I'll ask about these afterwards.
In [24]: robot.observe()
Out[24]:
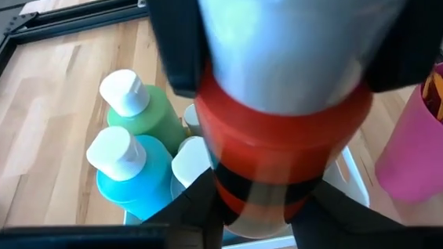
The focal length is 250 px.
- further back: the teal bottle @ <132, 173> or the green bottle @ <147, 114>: The green bottle.
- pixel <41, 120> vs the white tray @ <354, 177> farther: Pixel <41, 120>.
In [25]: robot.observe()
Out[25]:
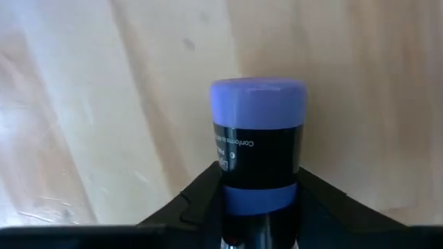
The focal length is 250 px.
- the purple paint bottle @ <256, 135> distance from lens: 8 centimetres.
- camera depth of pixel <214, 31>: 10 centimetres.
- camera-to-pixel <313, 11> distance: 10 centimetres.
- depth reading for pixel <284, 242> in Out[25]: 8 centimetres.
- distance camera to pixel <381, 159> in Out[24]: 25 centimetres.
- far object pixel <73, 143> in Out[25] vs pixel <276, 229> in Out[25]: Pixel <73, 143> in Out[25].
